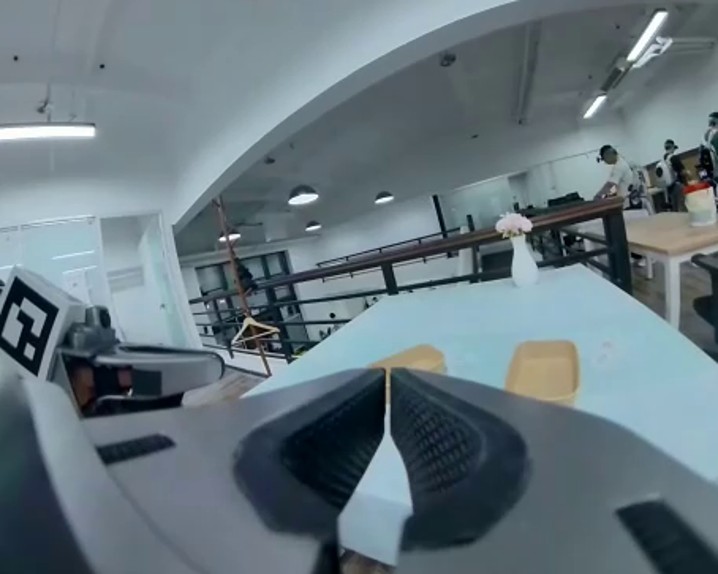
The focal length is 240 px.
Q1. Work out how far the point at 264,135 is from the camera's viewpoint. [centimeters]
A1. 165.2

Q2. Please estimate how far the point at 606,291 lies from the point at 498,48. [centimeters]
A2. 405.1

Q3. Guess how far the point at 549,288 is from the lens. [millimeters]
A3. 692

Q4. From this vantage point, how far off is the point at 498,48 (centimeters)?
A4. 209.6

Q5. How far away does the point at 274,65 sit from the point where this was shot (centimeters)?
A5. 144.2

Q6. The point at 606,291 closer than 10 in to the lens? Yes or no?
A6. no

